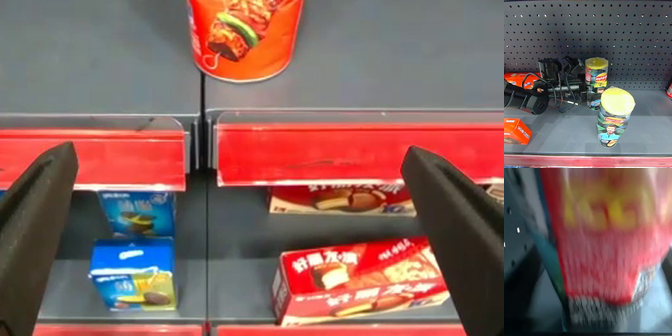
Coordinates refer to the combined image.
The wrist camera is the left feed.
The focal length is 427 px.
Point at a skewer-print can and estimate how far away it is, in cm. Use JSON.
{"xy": [246, 3], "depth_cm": 24.5}
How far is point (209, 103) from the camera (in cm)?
27.6
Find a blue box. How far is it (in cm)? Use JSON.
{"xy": [129, 277], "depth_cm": 47.5}
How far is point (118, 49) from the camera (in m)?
0.303
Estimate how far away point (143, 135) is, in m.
0.265
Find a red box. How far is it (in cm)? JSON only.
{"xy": [364, 282], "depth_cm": 49.0}
